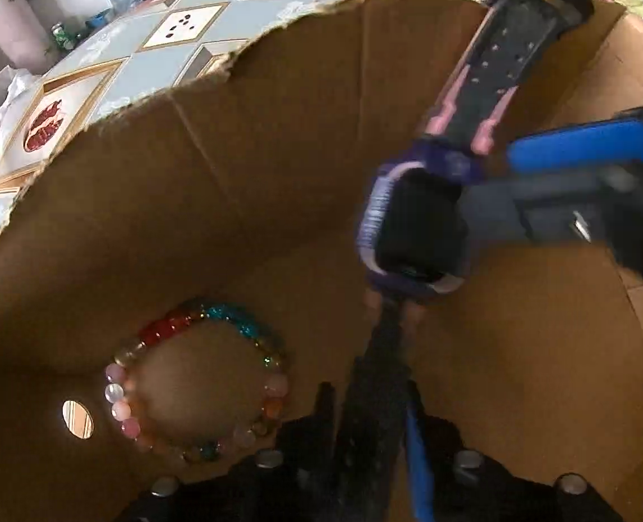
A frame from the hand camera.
Question: distance between the surface at [185, 147] and the surface at [218, 159] in cm? Leave out the unit.
Answer: 1

Question: Distance of the surface at [185, 147] from the lens in cm? Leave out the unit.
Answer: 8

Question: Check the photo: how much farther is the surface at [260, 443] than the surface at [218, 159] in cm? Leave out the unit.
Answer: 4

Question: Camera-to-surface at [203, 126] range in cm? Leave out the unit.
Answer: 7

Question: Need depth of the surface at [445, 336] from the camera. (Unit: cm) Leave out the unit.
Answer: 14

Question: Along the viewing direction, how far away is the surface at [294, 249] in cm? Leave out the unit.
Answer: 16

Question: What depth would a depth sensor at the camera report for the surface at [616, 472] in cm? Leave out the unit.
Answer: 11

